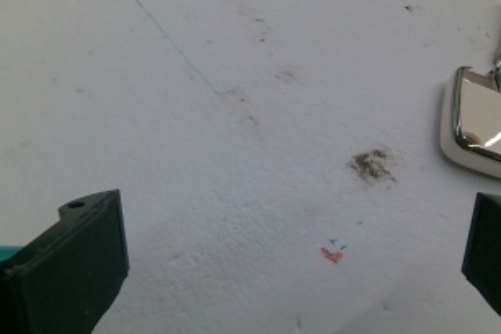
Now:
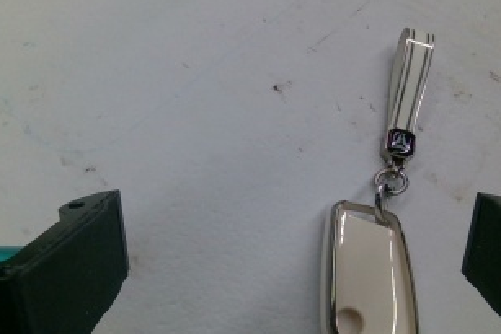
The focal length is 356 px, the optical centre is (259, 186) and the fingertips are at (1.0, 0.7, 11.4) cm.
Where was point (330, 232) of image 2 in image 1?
[454, 85]
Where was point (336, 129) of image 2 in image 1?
[457, 40]
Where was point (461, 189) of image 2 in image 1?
out of view
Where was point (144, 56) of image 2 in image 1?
out of view
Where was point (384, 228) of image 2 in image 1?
out of view
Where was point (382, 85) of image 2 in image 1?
[497, 23]
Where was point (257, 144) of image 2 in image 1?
[390, 35]
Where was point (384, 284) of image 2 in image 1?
[499, 128]
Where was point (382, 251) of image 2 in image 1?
[499, 106]
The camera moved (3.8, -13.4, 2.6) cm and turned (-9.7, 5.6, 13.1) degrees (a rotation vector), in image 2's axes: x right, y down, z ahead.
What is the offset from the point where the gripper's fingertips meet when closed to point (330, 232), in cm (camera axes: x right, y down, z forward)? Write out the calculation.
Match in image 1: (454, 85)
Lens distortion: small
Without the rotation = (454, 85) rotated by (9.7, -5.6, -13.1) degrees = (389, -17)
Shift in y = -17 - 232 = -249 px
Pixels from centre = -17 - 186 = -203 px
Depth = (focal length · move down - pixels from centre · move ahead) / shift = (356 · (-13.4) - (-203) · 2.6) / (-249) = (-4770.4 - (-527.8)) / (-249) = -4242.6 / (-249) = 17.0 cm
Right of the camera = (x - centre x) · depth / focal length = (330 - 259) · 17.0 / 356 = 3.4 cm
Down from the camera = (y - centre y) · depth / focal length = (232 - 186) · 17.0 / 356 = 2.2 cm
From the fingertips = (right, down, depth) - fingertips = (3.4, 2.2, 17.0) - (1.0, 0.7, 11.4) = (2.4, 1.5, 5.6) cm
If I closed now, would that point be between the fingertips? no
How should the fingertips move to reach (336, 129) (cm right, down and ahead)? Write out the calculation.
Match in image 1: (457, 40)
Lens distortion: small
Without the rotation = (457, 40) rotated by (9.7, -5.6, -13.1) degrees = (384, -68)
Shift in y = -68 - 129 = -197 px
Pixels from centre = -68 - 186 = -254 px
Depth = (focal length · move down - pixels from centre · move ahead) / shift = (356 · (-13.4) - (-254) · 2.6) / (-197) = (-4770.4 - (-660.4)) / (-197) = -4110 / (-197) = 20.9 cm
Right of the camera = (x - centre x) · depth / focal length = (336 - 259) · 20.9 / 356 = 4.5 cm
Down from the camera = (y - centre y) · depth / focal length = (129 - 186) · 20.9 / 356 = -3.3 cm
From the fingertips = (right, down, depth) - fingertips = (4.5, -3.3, 20.9) - (1.0, 0.7, 11.4) = (3.5, -4.0, 9.5) cm
If I closed now, would that point be between the fingertips? no
